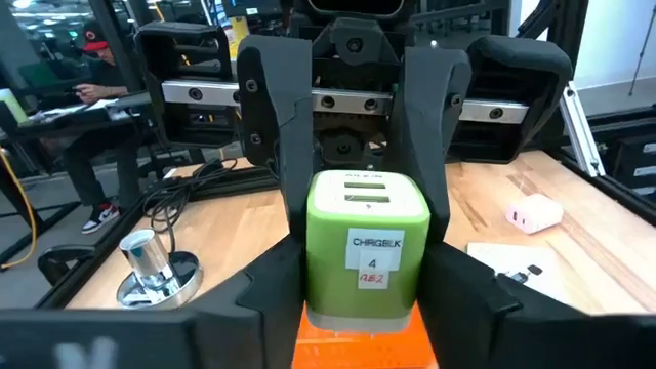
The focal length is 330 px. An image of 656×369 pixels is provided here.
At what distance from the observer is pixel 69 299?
16.40 inches

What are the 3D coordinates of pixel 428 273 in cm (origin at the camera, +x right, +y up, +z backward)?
(2.6, -2.2, -8.7)

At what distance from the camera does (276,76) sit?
0.127 m

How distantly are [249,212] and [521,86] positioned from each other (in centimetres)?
45.5

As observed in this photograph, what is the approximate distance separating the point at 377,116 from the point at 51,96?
267.1 centimetres

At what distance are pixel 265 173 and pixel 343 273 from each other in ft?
1.835

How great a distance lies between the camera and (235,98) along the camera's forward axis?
0.504 feet

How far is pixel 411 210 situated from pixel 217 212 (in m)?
0.521

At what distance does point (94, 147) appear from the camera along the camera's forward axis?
2.180 m

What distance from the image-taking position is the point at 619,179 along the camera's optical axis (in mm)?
585

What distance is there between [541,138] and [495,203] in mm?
200

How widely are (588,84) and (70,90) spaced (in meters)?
4.016

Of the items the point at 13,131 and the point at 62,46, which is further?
the point at 62,46

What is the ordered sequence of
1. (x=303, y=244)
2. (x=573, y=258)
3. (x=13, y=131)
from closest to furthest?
(x=303, y=244), (x=573, y=258), (x=13, y=131)

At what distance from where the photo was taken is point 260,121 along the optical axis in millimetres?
147

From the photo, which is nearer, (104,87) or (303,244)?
(303,244)

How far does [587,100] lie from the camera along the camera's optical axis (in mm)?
2667

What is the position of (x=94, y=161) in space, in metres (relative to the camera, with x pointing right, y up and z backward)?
(-1.884, 0.213, -2.620)

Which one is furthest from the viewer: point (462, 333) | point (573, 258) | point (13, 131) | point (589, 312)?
point (13, 131)

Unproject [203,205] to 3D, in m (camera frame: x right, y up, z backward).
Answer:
(-0.228, -0.031, -0.592)

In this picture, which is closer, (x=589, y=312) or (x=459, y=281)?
(x=459, y=281)

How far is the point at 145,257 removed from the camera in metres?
0.378

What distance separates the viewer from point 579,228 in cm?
39.3
